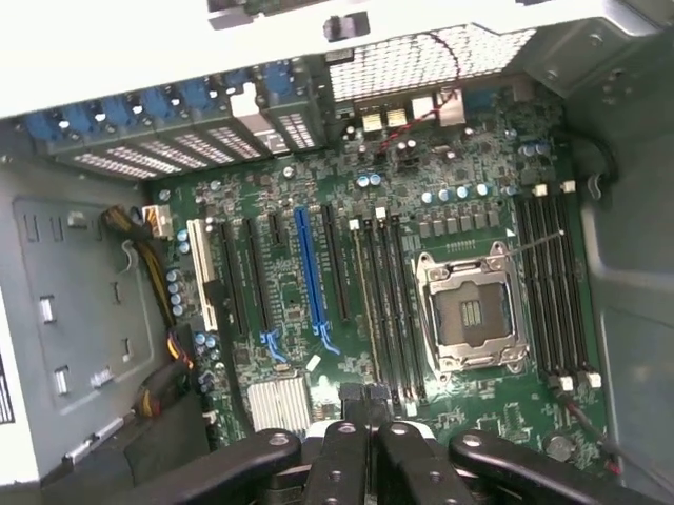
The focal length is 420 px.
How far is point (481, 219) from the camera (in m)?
0.31
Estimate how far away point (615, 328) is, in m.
0.29
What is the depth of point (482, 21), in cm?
16.9
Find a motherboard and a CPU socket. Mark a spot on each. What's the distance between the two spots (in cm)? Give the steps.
Motherboard: pixel (411, 262), depth ≈ 31.9 cm
CPU socket: pixel (471, 305), depth ≈ 31.6 cm
Difference across the image ≈ 5.6 cm
Depth difference = 31.9 - 31.6 = 0.3 cm
Straight-line distance = √(difference across the image² + depth difference²) = √(5.6² + 0.3²) = 5.6 cm
